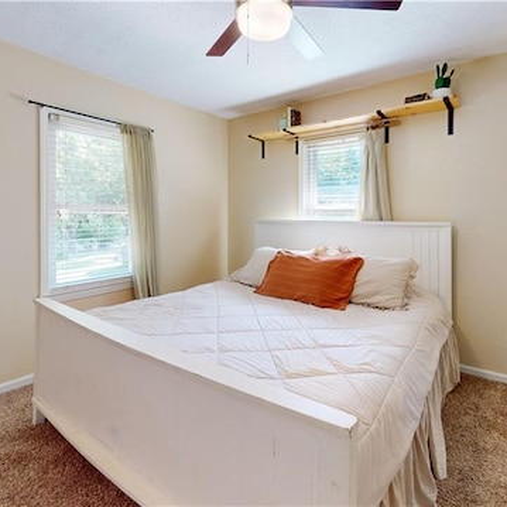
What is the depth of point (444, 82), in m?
2.46
